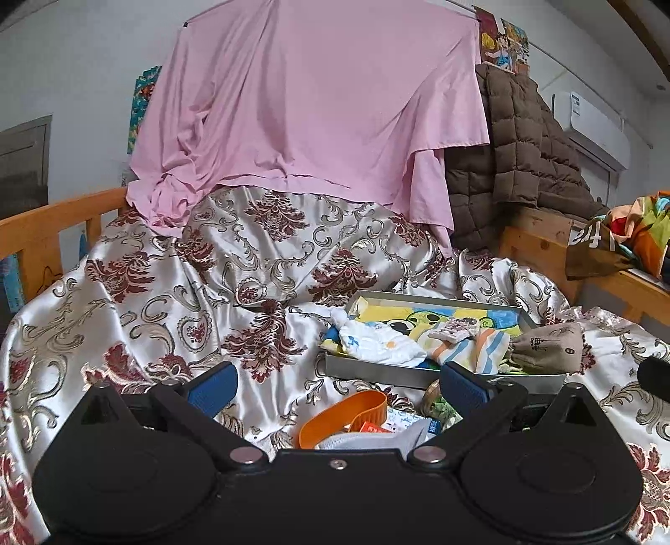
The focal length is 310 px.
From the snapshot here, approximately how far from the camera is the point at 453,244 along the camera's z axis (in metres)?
0.912

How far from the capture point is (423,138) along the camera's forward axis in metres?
0.861

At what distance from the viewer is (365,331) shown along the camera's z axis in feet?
1.492

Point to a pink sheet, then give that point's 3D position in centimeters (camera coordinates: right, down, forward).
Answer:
[310, 105], at (-10.2, -65.6, 98.0)

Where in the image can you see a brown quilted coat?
[519, 159]

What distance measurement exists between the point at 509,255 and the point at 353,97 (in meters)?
0.786

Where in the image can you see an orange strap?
[344,413]

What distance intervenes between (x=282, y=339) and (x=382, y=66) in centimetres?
111.0

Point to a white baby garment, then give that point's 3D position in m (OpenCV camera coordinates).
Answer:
[377,342], at (0.057, 0.079, 0.456)

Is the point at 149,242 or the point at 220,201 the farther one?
the point at 220,201

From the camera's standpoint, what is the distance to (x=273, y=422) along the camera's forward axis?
1.016ft

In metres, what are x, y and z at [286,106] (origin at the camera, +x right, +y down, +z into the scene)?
(-0.183, -0.632, 0.944)

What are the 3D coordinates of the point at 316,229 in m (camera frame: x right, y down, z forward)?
(-0.056, -0.145, 0.759)

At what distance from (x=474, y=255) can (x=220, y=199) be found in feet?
2.366

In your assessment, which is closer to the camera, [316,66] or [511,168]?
[511,168]

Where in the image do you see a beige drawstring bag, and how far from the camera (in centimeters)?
(549, 348), 37.3 centimeters

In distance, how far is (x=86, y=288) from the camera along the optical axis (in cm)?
33.6

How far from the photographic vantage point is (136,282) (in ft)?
1.415

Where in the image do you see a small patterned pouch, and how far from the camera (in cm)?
[454, 327], 47.4 cm

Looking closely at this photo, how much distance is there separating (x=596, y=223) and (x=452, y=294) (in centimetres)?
41.3

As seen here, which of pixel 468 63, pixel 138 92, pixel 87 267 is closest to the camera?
pixel 87 267

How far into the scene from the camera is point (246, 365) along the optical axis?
14.72 inches

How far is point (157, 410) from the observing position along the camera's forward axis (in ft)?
0.251
